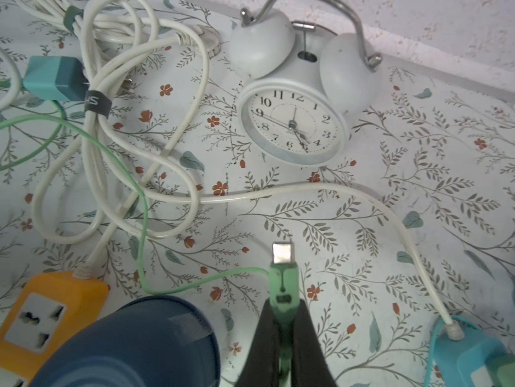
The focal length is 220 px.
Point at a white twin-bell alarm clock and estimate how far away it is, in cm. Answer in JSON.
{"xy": [308, 70], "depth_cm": 15.3}
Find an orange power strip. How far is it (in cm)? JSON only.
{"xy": [59, 304], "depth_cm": 17.8}
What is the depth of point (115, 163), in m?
0.226
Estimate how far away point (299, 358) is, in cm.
6.4
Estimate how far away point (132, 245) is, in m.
0.223
